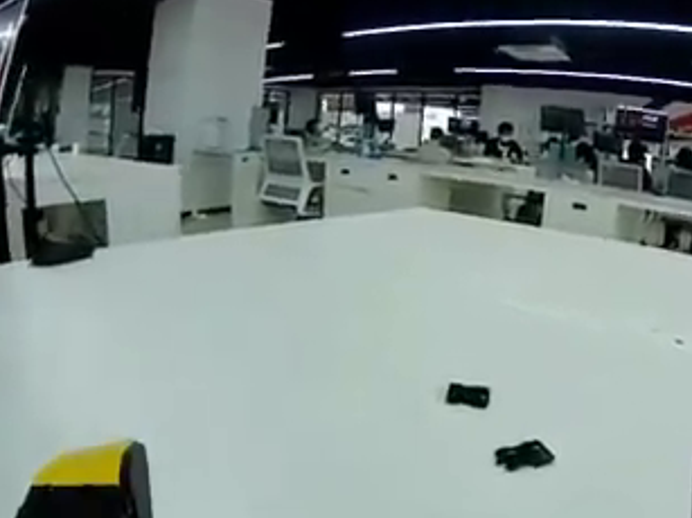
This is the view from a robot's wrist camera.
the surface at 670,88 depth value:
393.7 cm
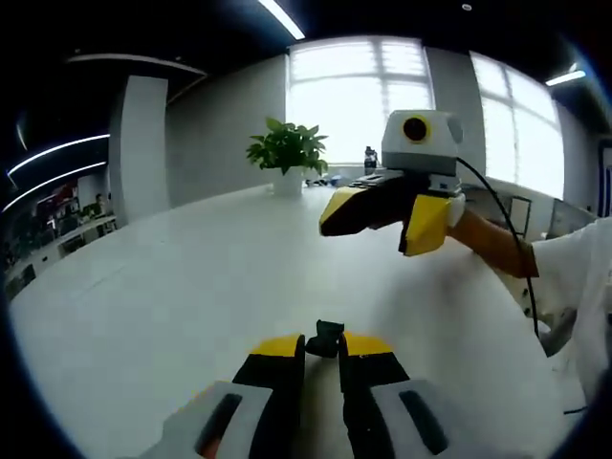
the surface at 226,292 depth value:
19.9 cm
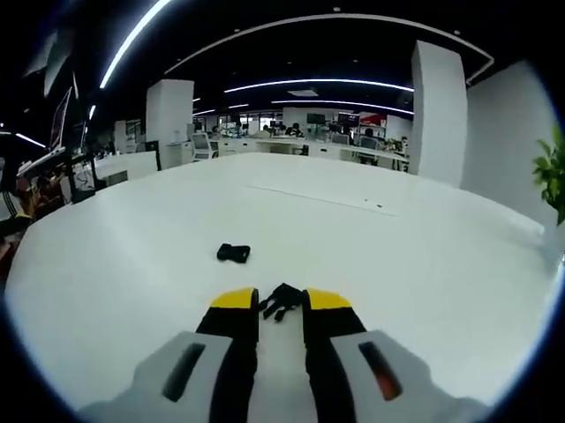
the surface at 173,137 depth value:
386.8 cm
